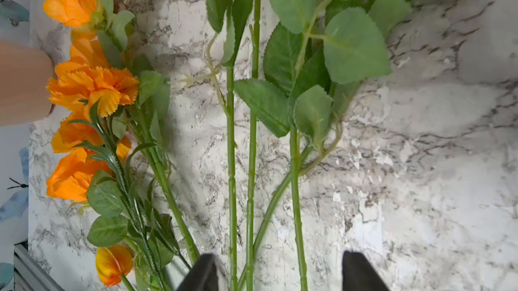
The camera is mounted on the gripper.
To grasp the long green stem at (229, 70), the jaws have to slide left.
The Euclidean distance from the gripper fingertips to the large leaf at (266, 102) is 11 centimeters.
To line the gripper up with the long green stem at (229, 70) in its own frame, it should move 3 centimeters left and 2 centimeters up.
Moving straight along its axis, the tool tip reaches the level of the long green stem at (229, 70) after 13 centimeters.
